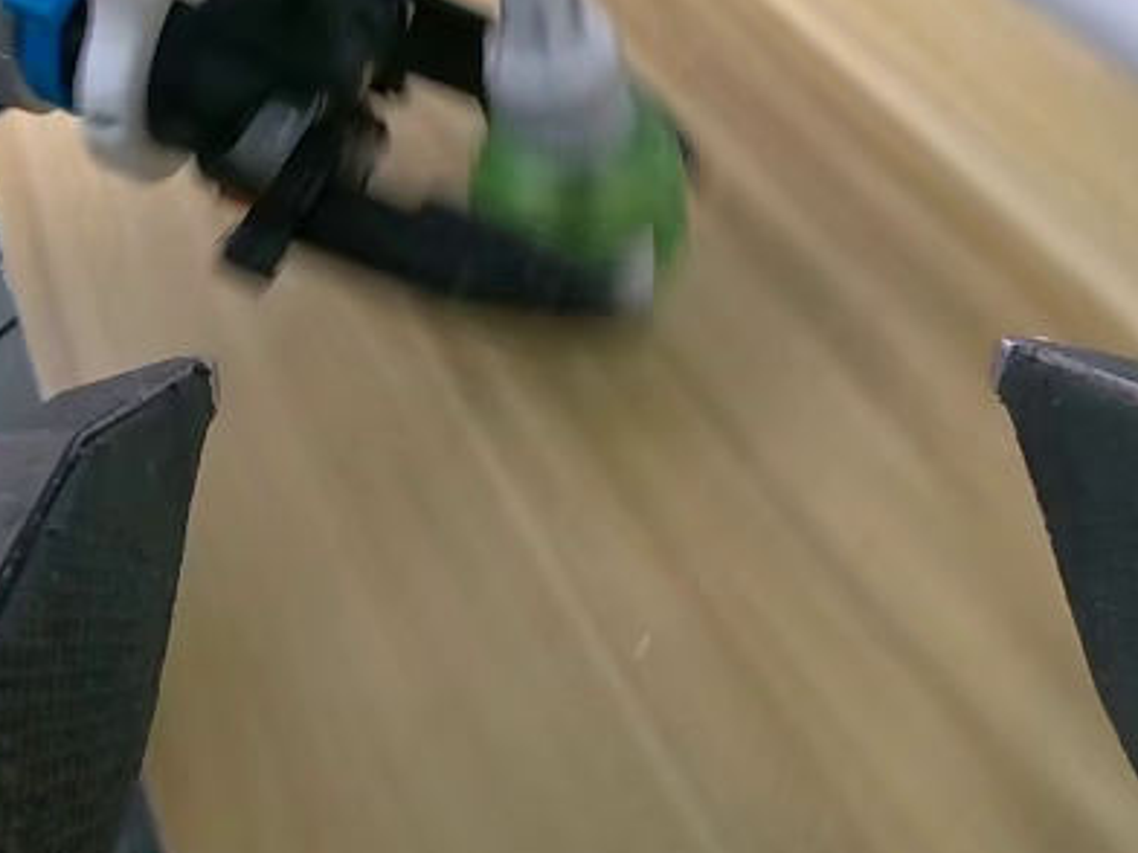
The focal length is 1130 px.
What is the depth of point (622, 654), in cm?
23.1
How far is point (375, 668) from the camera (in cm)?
23.9
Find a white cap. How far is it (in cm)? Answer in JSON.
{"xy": [555, 73], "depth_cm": 24.1}
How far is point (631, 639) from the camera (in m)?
0.232
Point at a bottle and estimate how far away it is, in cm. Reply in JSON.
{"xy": [582, 169], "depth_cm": 25.1}
